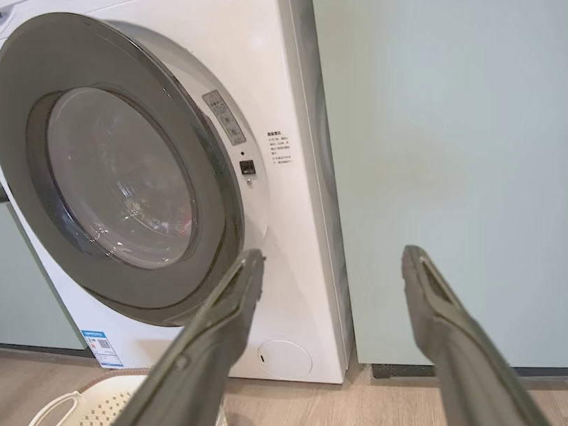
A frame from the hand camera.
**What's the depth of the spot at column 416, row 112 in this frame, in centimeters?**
42.8 centimeters

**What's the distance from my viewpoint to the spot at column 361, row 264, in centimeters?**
54.8 centimeters

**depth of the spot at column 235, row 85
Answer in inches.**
18.6 inches

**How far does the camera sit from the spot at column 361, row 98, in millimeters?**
439 millimeters

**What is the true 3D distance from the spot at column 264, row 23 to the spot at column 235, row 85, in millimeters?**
89 millimeters

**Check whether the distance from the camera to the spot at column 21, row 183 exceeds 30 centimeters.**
yes

